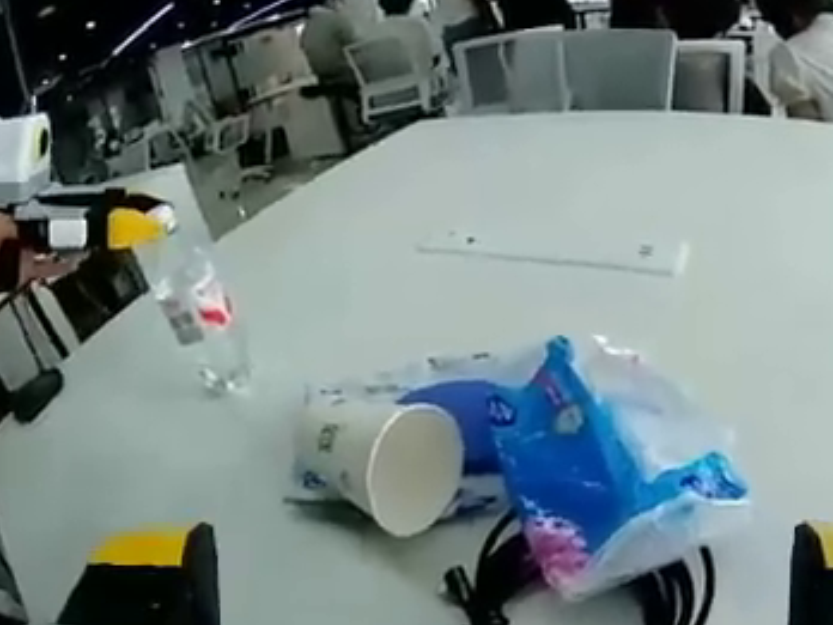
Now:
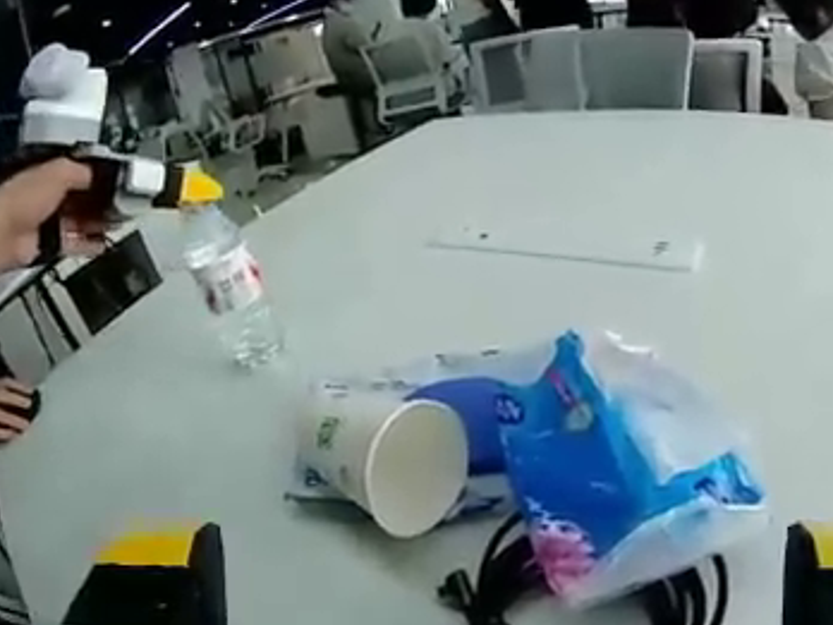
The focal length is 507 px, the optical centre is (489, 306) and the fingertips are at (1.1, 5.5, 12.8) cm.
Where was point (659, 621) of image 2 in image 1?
[650, 611]
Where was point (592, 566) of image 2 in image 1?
[585, 560]
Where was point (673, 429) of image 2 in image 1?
[661, 432]
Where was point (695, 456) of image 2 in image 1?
[681, 455]
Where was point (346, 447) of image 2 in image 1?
[346, 451]
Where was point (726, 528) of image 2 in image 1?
[711, 521]
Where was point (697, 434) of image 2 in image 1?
[684, 435]
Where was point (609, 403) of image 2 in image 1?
[598, 406]
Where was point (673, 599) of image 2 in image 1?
[663, 590]
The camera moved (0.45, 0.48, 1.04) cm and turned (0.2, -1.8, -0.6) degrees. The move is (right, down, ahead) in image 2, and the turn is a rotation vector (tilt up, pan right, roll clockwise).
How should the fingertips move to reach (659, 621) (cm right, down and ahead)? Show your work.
In image 1: (650, 611)
Lens distortion: too large to triangulate
Depth: about 18.9 cm
Right of the camera: about 7.7 cm
Down from the camera: about 14.4 cm
Offset = (right, down, depth) - fingertips = (7.7, 14.4, 18.9) - (1.1, 5.5, 12.8) = (6.6, 8.9, 6.1) cm
Would closing now pinch that exact spot? no
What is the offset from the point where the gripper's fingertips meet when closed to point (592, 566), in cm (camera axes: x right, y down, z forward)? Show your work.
In image 1: (585, 560)
Lens distortion: too large to triangulate
Depth: about 18.0 cm
Right of the camera: about 4.1 cm
Down from the camera: about 10.3 cm
Offset = (right, down, depth) - fingertips = (4.1, 10.3, 18.0) - (1.1, 5.5, 12.8) = (3.0, 4.8, 5.2) cm
Would closing now pinch that exact spot? no
